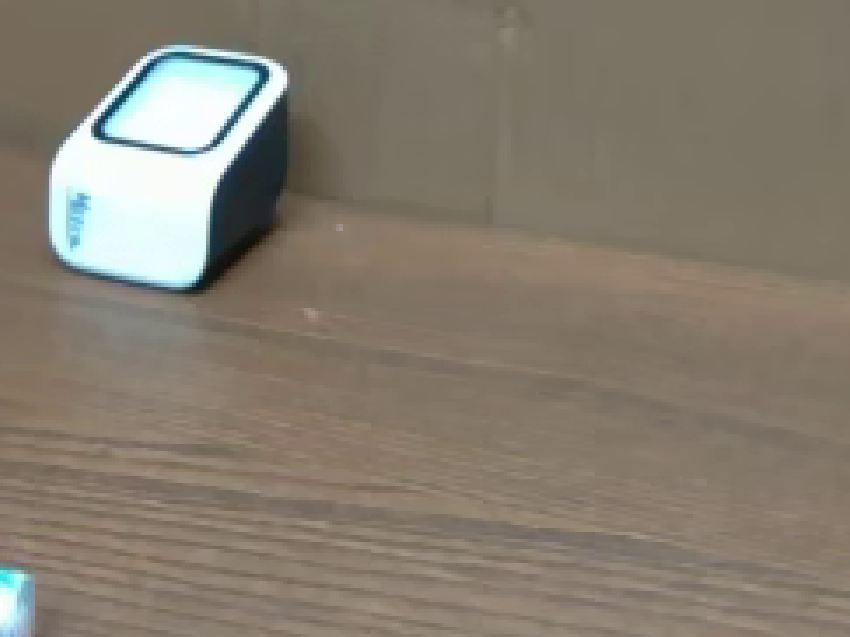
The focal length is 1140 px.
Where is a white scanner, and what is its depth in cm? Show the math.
Pixel: (169, 166)
Opposite edges: (59, 150), (285, 182)
Span in pixels = sqrt((285 - 59)**2 + (182 - 150)**2) = 228 px
True span ~ 11.4 cm
Distance from the camera = focal length * true span / span in pixels = 1140 * 11.4 / 228 = 57.0 cm
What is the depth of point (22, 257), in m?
0.581
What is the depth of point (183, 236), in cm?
54.3
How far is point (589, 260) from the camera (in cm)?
61.9
